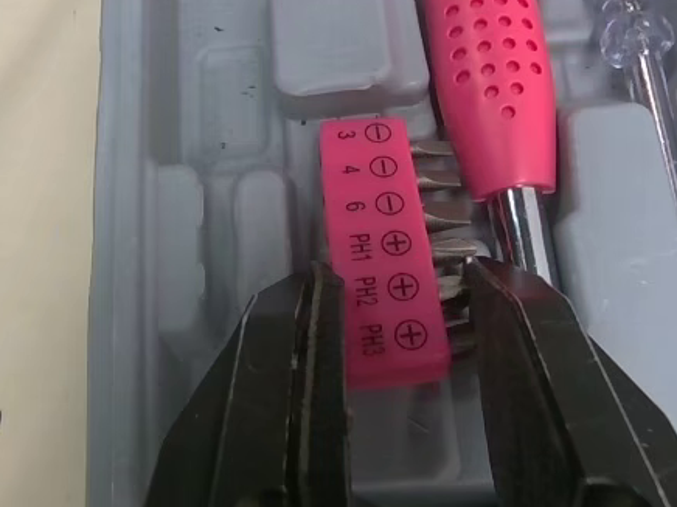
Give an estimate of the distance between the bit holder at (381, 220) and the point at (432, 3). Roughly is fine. ~2 in
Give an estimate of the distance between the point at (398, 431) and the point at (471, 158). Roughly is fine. ~2 in
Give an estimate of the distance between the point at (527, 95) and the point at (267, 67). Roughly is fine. ~2 in
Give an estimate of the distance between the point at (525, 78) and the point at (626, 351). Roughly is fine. ~2 in
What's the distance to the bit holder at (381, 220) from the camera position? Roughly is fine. ~4 in
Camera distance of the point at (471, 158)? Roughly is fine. ~4 in
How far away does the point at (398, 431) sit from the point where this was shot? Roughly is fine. ~4 in
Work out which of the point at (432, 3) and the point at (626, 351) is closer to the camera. The point at (626, 351)
